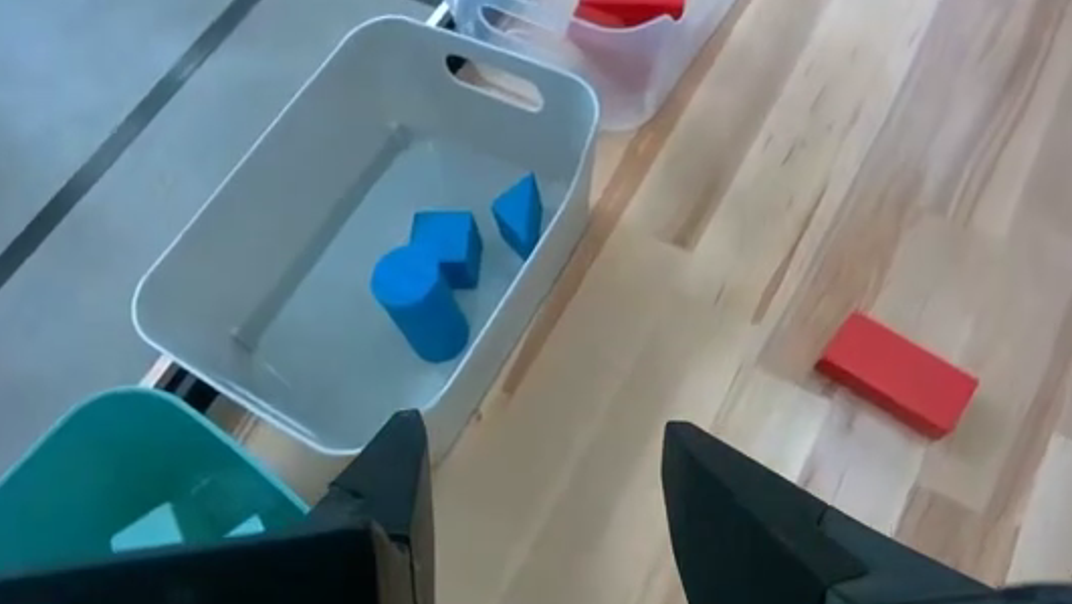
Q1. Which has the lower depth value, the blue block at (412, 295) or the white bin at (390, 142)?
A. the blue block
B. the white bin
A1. A

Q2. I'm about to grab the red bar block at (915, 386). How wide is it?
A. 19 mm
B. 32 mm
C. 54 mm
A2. B

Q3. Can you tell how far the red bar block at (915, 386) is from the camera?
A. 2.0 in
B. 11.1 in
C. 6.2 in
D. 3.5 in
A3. B

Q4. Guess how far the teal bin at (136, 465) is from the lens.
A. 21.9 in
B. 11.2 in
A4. B

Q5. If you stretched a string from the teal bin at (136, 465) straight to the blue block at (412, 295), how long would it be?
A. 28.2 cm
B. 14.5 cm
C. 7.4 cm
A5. B

